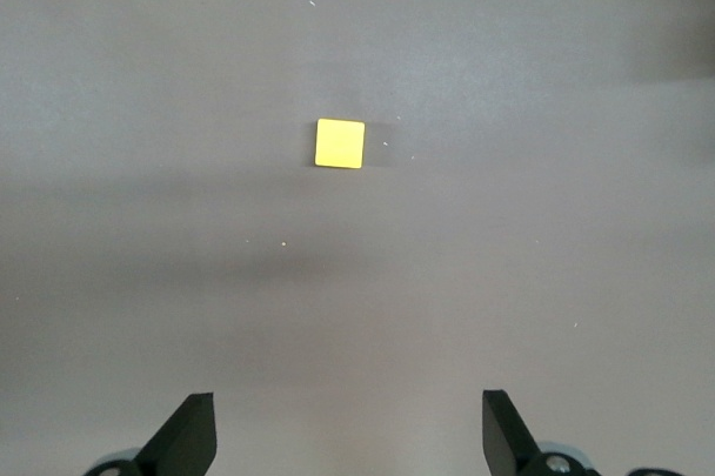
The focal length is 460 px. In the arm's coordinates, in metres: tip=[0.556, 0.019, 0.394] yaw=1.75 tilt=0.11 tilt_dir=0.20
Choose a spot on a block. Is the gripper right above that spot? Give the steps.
Block: at (339, 143)
Where the gripper would land: (365, 211)
Offset right in the image ~ -0.026 m
Offset up in the image ~ 0.081 m
Image right, in the arm's axes = (cos(yaw), sin(yaw)) = (cos(1.75), sin(1.75)) = (-0.178, 0.984)
Image up, in the arm's axes = (-sin(yaw), cos(yaw)) = (-0.984, -0.178)
Move = offset right * image right + offset up * image up = -0.026 * (-0.178, 0.984) + 0.081 * (-0.984, -0.178) = (-0.075, -0.040) m
Goal = tip + move = (0.556, 0.019) + (-0.075, -0.040) = (0.481, -0.021) m
Distance to move = sqrt((-0.075)**2 + (-0.040)**2) = 0.085 m
Lined up (within 0.02 m)? 0.085 >= 0.02, so no
